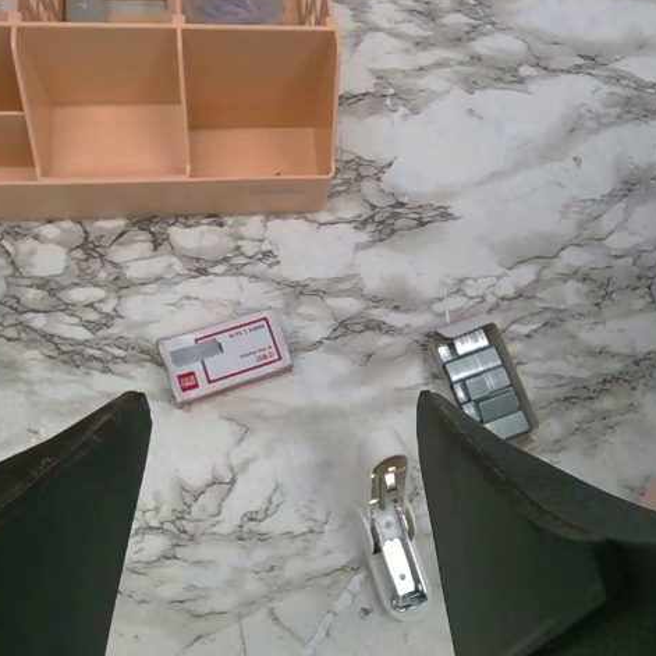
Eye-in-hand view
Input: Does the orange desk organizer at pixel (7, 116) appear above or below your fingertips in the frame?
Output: above
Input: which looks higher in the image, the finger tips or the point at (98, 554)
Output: the finger tips
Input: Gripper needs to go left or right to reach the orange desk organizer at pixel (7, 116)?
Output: left
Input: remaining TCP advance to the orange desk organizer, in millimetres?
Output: 205 millimeters
